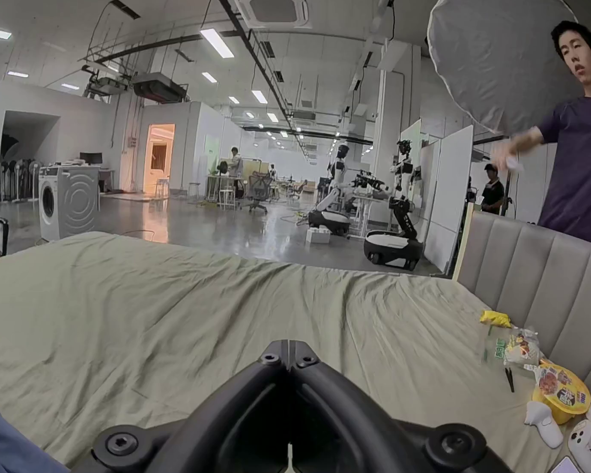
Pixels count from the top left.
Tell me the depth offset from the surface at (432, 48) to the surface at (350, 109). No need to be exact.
around 6.2 metres
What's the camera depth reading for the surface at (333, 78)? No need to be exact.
around 6.5 metres
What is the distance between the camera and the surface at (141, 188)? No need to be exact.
around 6.5 metres
